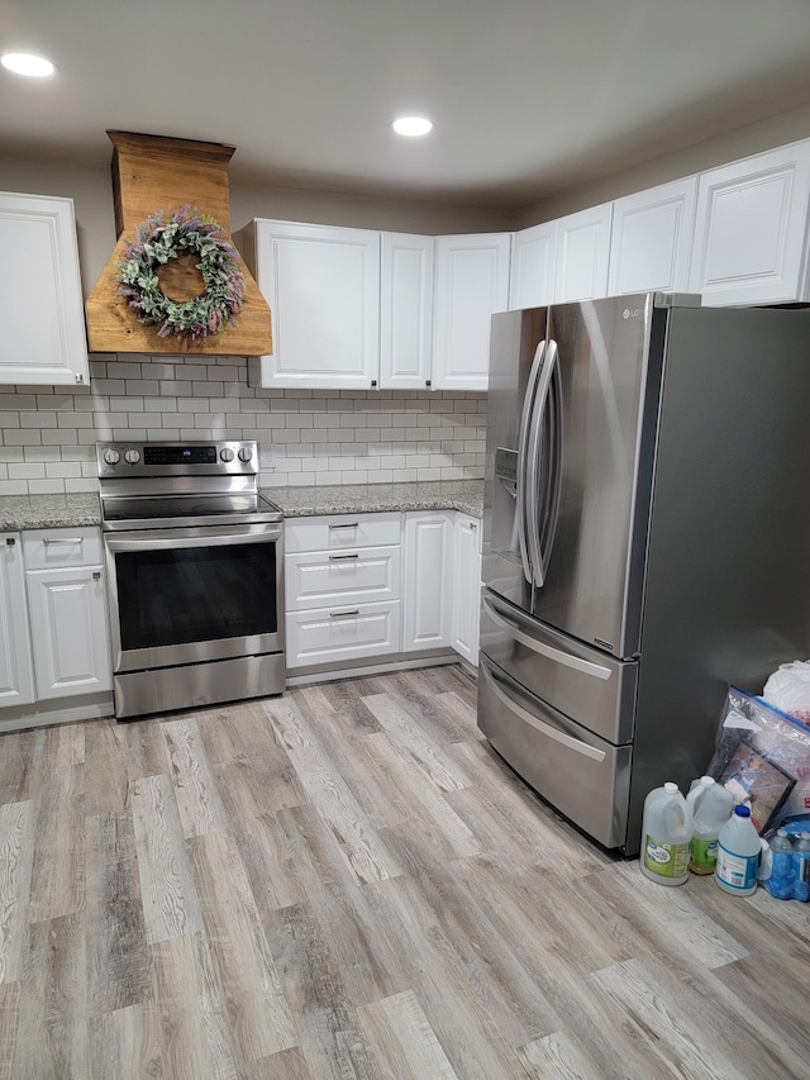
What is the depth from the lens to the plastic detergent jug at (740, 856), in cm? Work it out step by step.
Edge pixels: (744, 804), (733, 895)
True size across the line of sight ≈ 27.2 cm
Size in the image = √((744 - 733)² + (895 - 804)²) = 92 px
Focal length ≈ 720 px
Depth = focal length · true size / size in the image = 720 · 27.2 / 92 = 212.9 cm
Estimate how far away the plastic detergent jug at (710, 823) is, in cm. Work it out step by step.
Edge pixels: (716, 782), (690, 871)
True size across the line of sight ≈ 28.7 cm
Size in the image = √((716 - 690)² + (871 - 782)²) = 93 px
Depth = focal length · true size / size in the image = 720 · 28.7 / 93 = 222.2 cm
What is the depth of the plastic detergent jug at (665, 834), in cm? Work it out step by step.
Edge pixels: (670, 782), (663, 884)
True size across the line of sight ≈ 31.2 cm
Size in the image = √((670 - 663)² + (884 - 782)²) = 102 px
Depth = focal length · true size / size in the image = 720 · 31.2 / 102 = 220.2 cm
